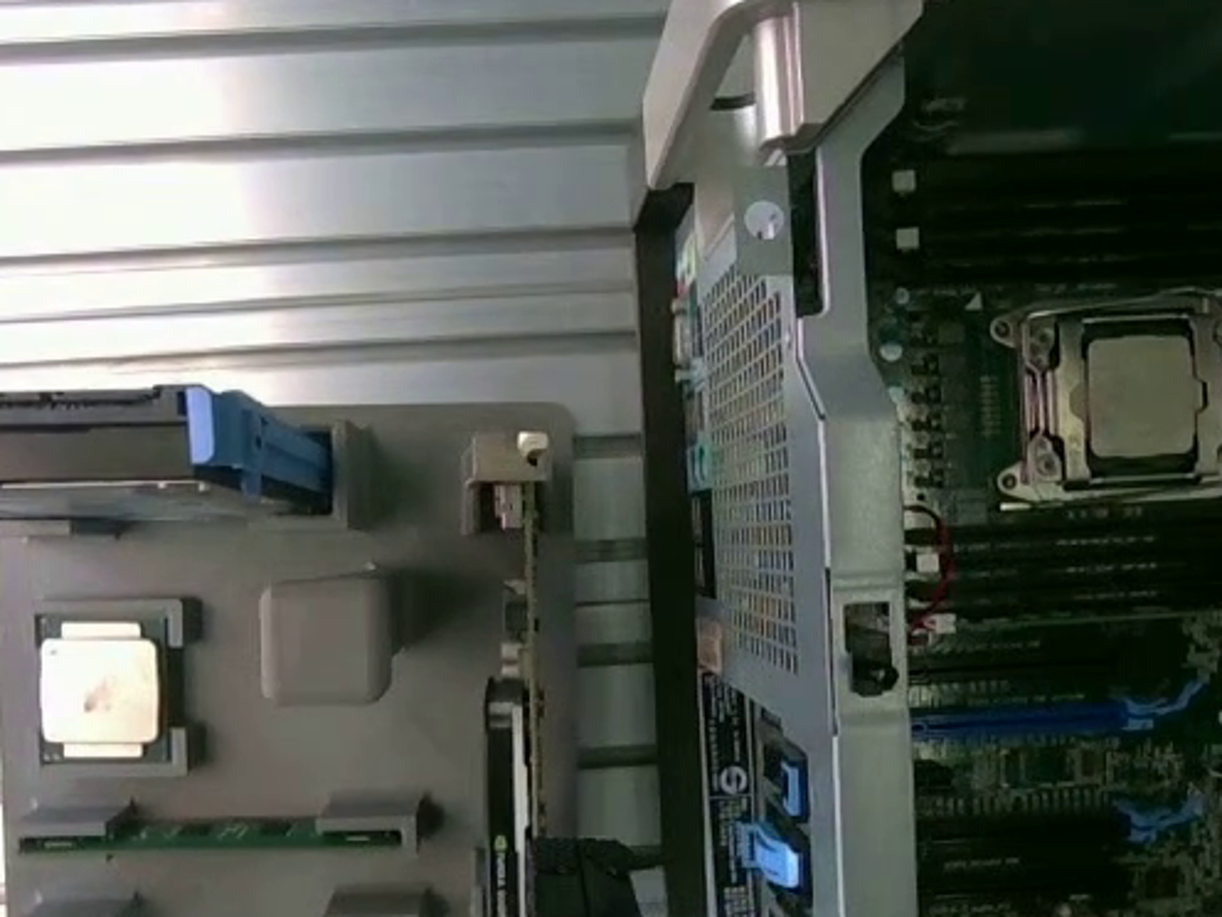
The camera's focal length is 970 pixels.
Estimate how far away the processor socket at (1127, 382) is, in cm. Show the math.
Real span ≈ 7.4 cm
Endpoints: (1123, 299), (1134, 501)
Span in the image = √((1134 - 1123)² + (501 - 299)²) = 202 px
Depth = focal length × real span / span in the image = 970 × 7.4 / 202 = 35.5 cm
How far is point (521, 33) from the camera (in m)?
0.368
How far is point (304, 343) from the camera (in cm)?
37.1
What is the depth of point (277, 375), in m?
0.371
